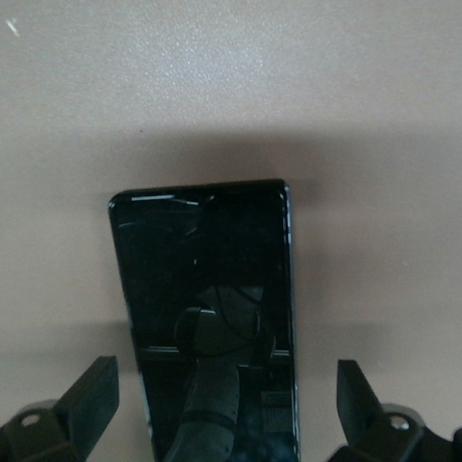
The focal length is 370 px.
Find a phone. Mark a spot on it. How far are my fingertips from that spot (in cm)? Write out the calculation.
Where the fingertips would meet: at (231, 368), depth ~ 16.4 cm
Phone: at (205, 250), depth ~ 14.9 cm
Ahead = object depth - fingertip depth = 14.9 - 16.4 = -1.5 cm
Right of the fingertips ~ -0.9 cm
Down from the fingertips ~ -5.2 cm
Distance = sqrt(ahead**2 + right**2 + down**2) = sqrt((-1.5)**2 + (-0.9)**2 + (-5.2)**2) = 5.5 cm
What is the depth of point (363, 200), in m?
0.154
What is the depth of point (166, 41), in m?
0.136
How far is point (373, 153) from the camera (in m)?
0.149
